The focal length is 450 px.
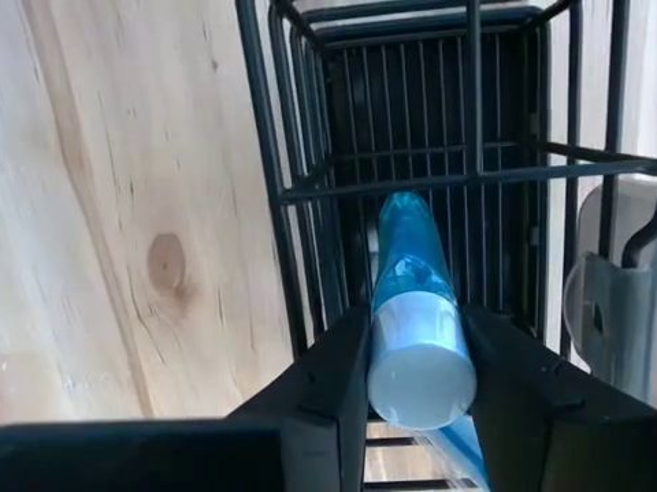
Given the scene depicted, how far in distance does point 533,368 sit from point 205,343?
159mm

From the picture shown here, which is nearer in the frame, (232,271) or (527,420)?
(527,420)

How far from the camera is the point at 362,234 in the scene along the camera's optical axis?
0.173 meters

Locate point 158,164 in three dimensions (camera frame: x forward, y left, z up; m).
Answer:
(0.179, 0.065, 0.032)

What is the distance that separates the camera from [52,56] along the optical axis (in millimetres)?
171

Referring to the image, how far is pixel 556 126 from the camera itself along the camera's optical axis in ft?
0.516

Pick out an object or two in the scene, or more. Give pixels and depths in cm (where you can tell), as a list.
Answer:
- white cap (412, 328): 8.0 cm
- station (437, 178)

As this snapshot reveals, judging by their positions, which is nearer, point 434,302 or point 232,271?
point 434,302

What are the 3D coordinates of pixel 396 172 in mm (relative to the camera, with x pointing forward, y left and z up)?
(163, -25, 27)

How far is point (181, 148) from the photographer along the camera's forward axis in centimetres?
17.6

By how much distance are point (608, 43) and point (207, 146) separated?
0.153 meters

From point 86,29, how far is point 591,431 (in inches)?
7.63

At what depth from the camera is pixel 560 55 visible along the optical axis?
15.0cm

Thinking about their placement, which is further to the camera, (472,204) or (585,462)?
(472,204)

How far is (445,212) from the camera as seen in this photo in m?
0.166

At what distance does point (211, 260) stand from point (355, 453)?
5.08 inches

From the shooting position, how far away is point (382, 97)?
15.5 cm

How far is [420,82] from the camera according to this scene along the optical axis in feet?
0.497
